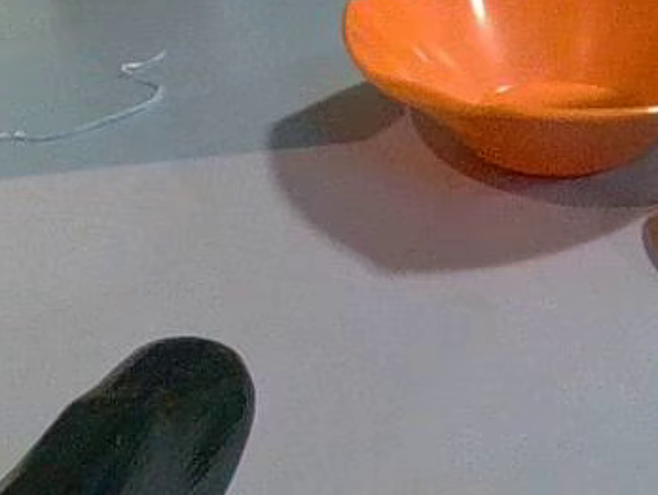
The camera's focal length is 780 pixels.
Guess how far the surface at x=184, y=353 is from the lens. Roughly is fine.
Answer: 9 cm
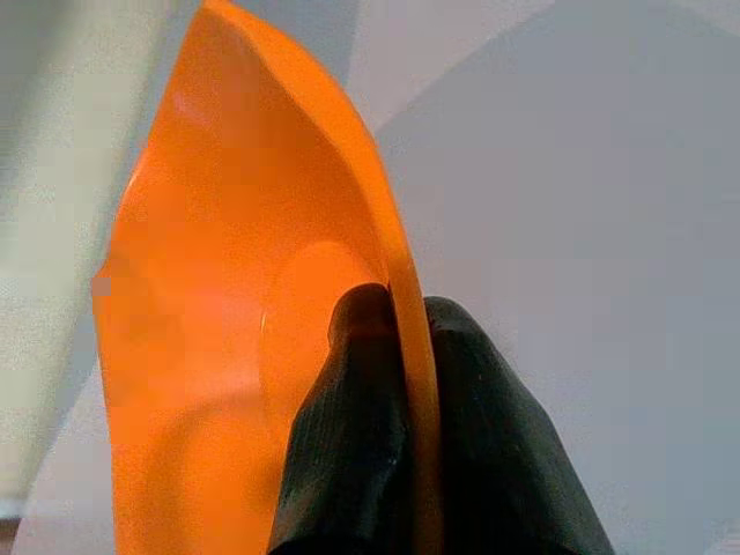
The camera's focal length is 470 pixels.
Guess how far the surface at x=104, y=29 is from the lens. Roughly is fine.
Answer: 50 cm
